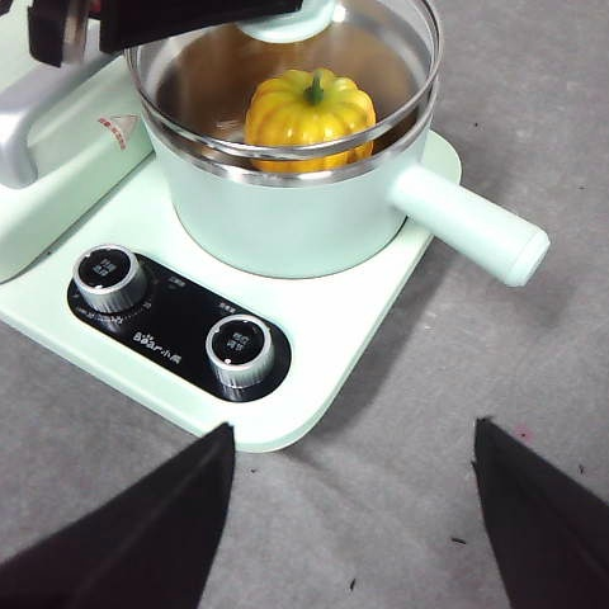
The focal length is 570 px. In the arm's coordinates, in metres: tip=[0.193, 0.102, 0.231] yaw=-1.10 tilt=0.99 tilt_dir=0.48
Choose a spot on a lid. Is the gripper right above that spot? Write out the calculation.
Lid: pixel (407, 38)
Spot straight below the gripper: (352, 601)
Offset right in the image: about 0.026 m
Offset up in the image: about 0.252 m
Image right, in the arm's axes = (cos(yaw), sin(yaw)) = (cos(-1.10), sin(-1.10)) = (0.454, -0.891)
Image up, in the arm's axes = (-sin(yaw), cos(yaw)) = (0.891, 0.454)
Move = offset right * image right + offset up * image up = 0.026 * (0.454, -0.891) + 0.252 * (0.891, 0.454) = (0.236, 0.091) m
Target = tip + move = (0.193, 0.102) + (0.236, 0.091) = (0.429, 0.193) m
Length of the move = sqrt(0.236^2 + 0.091^2) = 0.253 m
Lined up (within 0.02 m)? 0.253 >= 0.02, so no
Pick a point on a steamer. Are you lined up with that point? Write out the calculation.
Steamer: pixel (294, 216)
Spot straight below the gripper: (352, 601)
Offset right in the image: about -0.031 m
Offset up in the image: about 0.153 m
Image right, in the arm's axes = (cos(yaw), sin(yaw)) = (cos(-1.10), sin(-1.10)) = (0.454, -0.891)
Image up, in the arm's axes = (-sin(yaw), cos(yaw)) = (0.891, 0.454)
Move = offset right * image right + offset up * image up = -0.031 * (0.454, -0.891) + 0.153 * (0.891, 0.454) = (0.122, 0.097) m
Target = tip + move = (0.193, 0.102) + (0.122, 0.097) = (0.315, 0.199) m
Length of the move = sqrt(0.122^2 + 0.097^2) = 0.156 m
Lined up (within 0.02 m)? 0.156 >= 0.02, so no
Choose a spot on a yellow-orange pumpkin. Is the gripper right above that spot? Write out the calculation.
Yellow-orange pumpkin: pixel (308, 114)
Spot straight below the gripper: (352, 601)
Offset right in the image: about -0.029 m
Offset up in the image: about 0.235 m
Image right, in the arm's axes = (cos(yaw), sin(yaw)) = (cos(-1.10), sin(-1.10)) = (0.454, -0.891)
Image up, in the arm's axes = (-sin(yaw), cos(yaw)) = (0.891, 0.454)
Move = offset right * image right + offset up * image up = -0.029 * (0.454, -0.891) + 0.235 * (0.891, 0.454) = (0.196, 0.133) m
Target = tip + move = (0.193, 0.102) + (0.196, 0.133) = (0.389, 0.235) m
Length of the move = sqrt(0.196^2 + 0.133^2) = 0.237 m
Lined up (within 0.02 m)? 0.237 >= 0.02, so no
